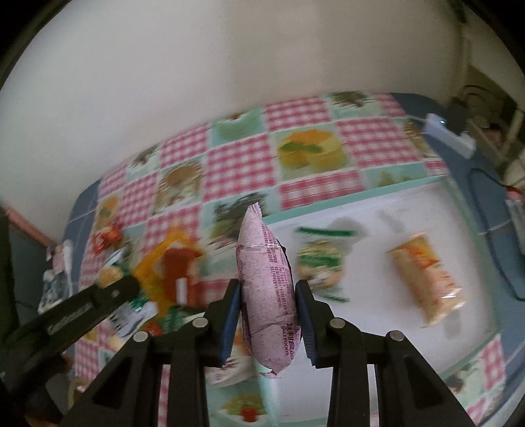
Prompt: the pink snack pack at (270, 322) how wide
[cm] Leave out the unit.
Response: 2.8

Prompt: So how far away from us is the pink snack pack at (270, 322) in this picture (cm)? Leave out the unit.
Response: 9.5

